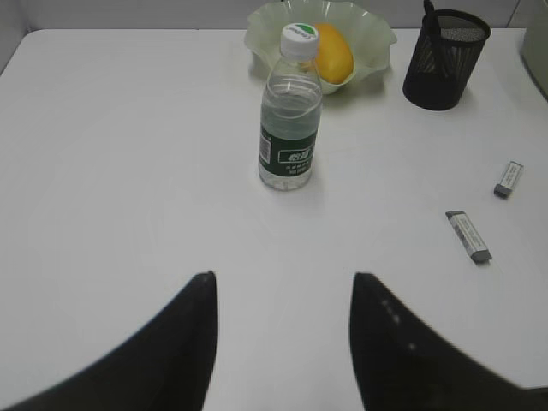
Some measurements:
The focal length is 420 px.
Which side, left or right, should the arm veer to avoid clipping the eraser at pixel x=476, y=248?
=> left
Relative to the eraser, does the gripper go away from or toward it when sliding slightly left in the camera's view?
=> away from
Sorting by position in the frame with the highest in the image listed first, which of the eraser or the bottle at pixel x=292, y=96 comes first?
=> the bottle
